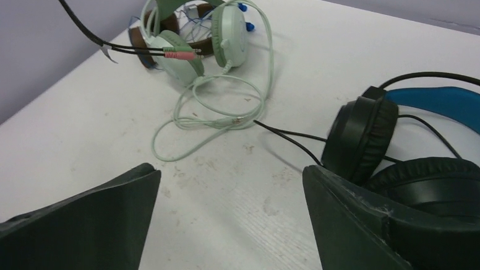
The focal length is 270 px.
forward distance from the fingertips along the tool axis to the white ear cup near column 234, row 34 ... 32 cm
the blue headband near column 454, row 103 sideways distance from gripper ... 26 cm to the right
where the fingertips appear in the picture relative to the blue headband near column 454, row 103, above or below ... below
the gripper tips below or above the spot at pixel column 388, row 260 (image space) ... above
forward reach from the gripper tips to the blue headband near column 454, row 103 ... 15 cm
